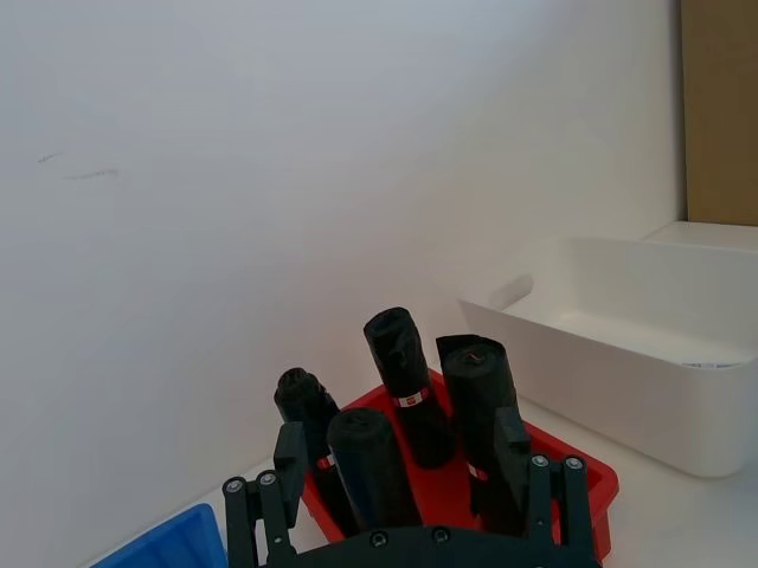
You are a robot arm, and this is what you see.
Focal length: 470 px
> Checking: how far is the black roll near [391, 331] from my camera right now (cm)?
39.5
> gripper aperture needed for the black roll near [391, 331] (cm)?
3.8
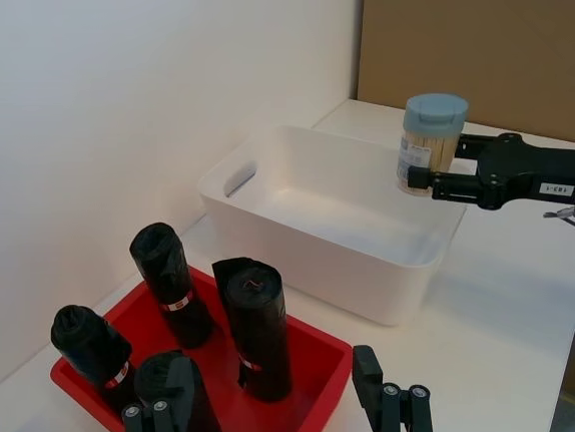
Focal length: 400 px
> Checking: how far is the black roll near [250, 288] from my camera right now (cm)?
30.6
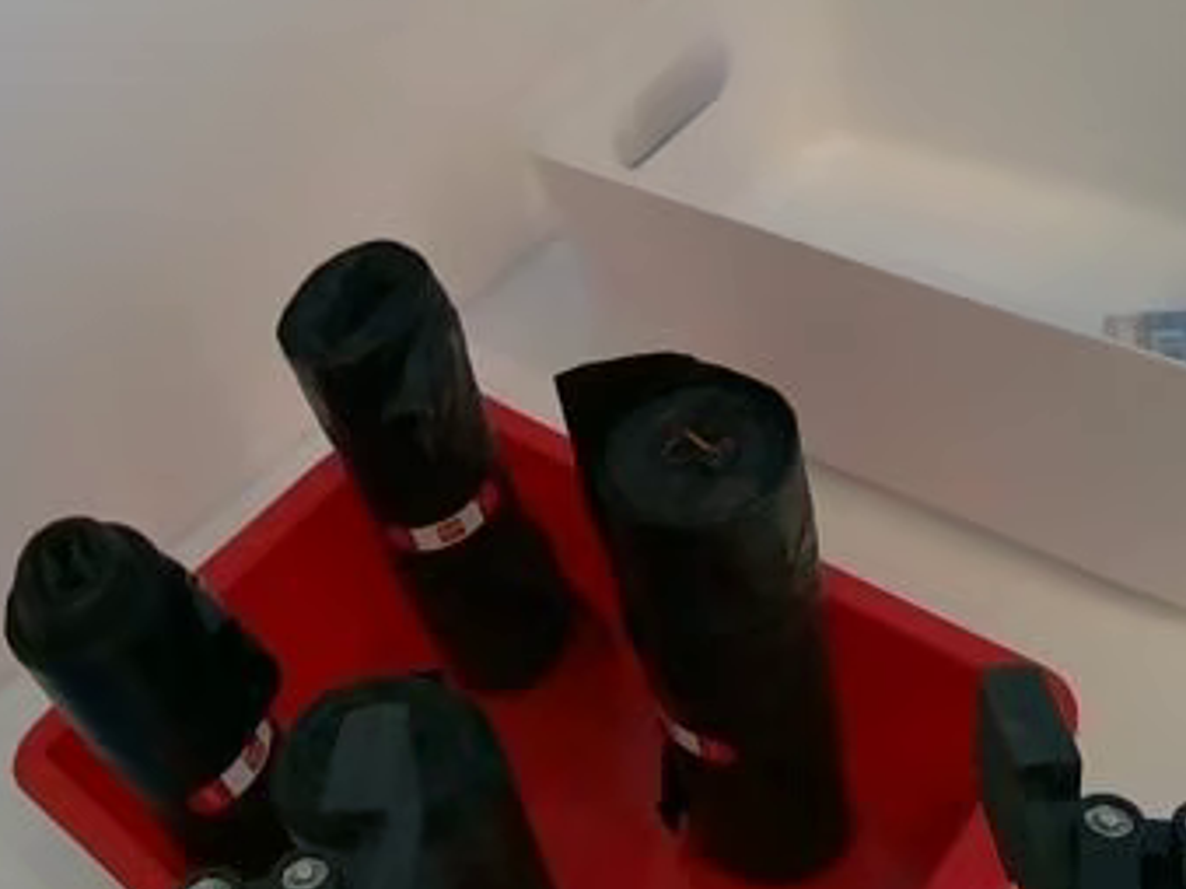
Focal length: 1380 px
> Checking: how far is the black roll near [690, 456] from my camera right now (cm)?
30.0
